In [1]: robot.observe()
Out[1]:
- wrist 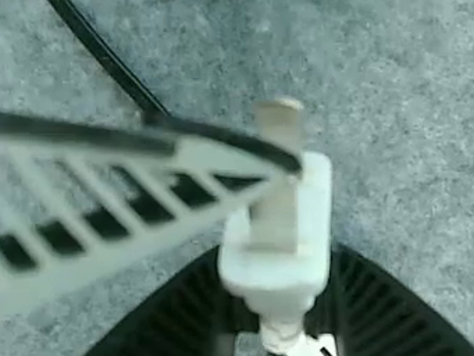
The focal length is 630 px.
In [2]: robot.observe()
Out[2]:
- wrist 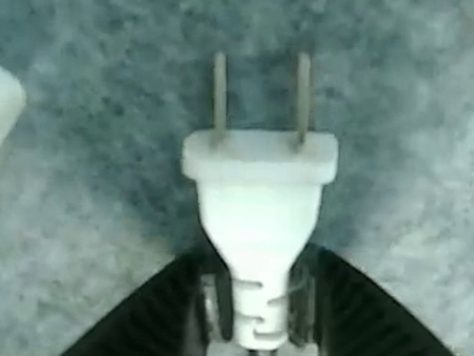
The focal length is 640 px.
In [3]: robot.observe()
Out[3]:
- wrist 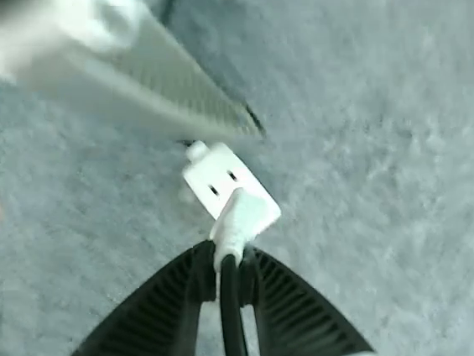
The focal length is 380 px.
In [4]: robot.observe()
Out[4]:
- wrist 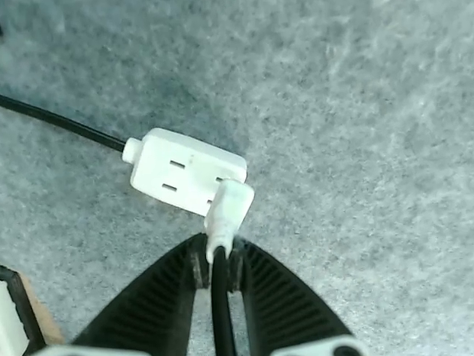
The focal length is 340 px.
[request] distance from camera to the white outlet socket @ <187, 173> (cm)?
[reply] About 15.4 cm
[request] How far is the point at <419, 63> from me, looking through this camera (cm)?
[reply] About 15.2 cm
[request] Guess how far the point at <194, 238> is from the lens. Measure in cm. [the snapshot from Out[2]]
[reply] About 10.5 cm
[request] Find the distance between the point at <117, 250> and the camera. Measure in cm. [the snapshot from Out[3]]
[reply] About 20.6 cm
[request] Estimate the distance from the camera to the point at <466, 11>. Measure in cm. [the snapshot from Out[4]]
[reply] About 14.4 cm
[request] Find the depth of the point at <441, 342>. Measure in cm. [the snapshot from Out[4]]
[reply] About 21.6 cm
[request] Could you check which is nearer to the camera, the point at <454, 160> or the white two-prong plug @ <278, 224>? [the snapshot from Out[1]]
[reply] The white two-prong plug @ <278, 224>
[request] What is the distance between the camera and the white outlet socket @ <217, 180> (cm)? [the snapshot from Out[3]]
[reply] About 19.3 cm
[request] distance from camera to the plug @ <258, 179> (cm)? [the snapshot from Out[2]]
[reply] About 9.3 cm
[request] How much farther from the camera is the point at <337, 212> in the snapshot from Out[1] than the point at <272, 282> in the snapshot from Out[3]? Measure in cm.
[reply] 8.7 cm
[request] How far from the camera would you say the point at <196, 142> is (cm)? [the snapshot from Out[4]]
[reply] About 16.2 cm
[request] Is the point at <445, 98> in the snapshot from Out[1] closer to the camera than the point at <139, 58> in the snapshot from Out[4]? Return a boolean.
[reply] False
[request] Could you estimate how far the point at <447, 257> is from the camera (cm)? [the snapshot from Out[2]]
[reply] About 10.3 cm
